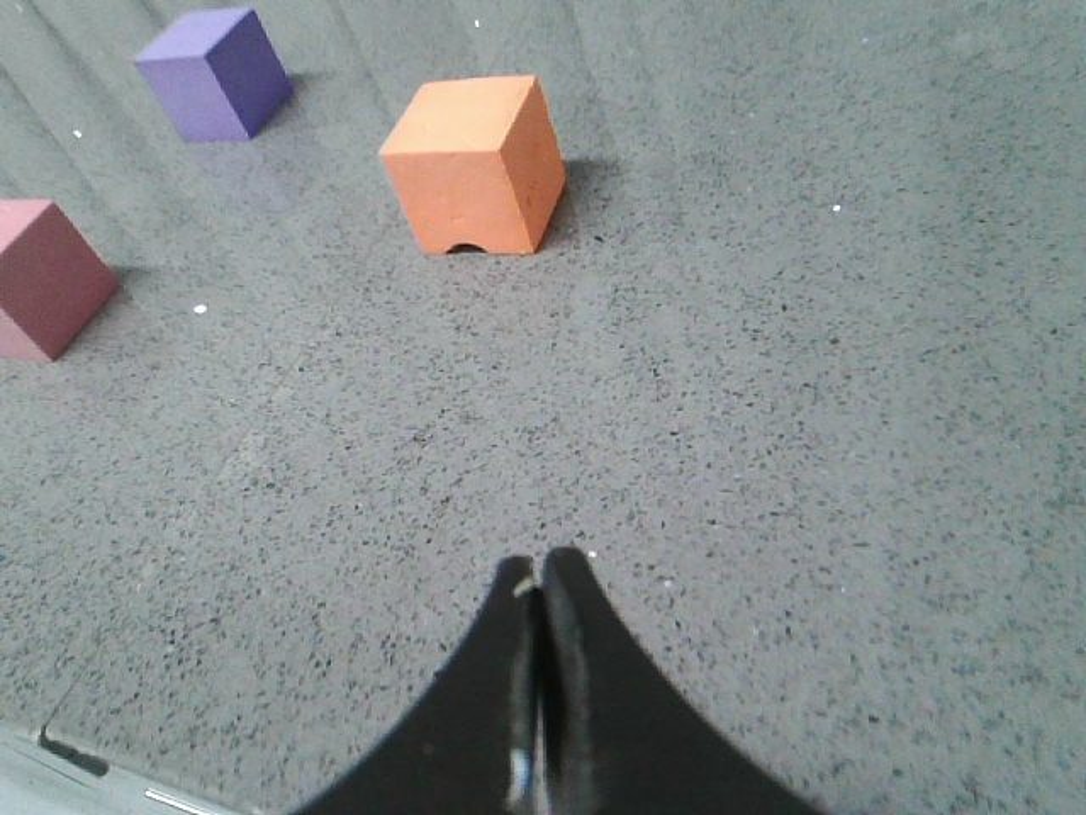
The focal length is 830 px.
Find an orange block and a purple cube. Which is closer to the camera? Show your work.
Orange block: pixel (472, 160), depth ≈ 37.1 cm
Purple cube: pixel (212, 68), depth ≈ 52.3 cm
Comparison: 37.1 < 52.3
Answer: orange block
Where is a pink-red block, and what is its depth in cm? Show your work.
Location: (55, 281)
Edges: (58, 207), (58, 355)
Apparent span = 355 - 207 = 148 px
Actual span ≈ 7.6 cm
Distance from the camera = focal length · actual span / apparent span = 830 · 7.6 / 148 = 42.6 cm
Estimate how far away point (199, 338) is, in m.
0.424
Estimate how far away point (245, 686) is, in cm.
28.7
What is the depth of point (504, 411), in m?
0.342
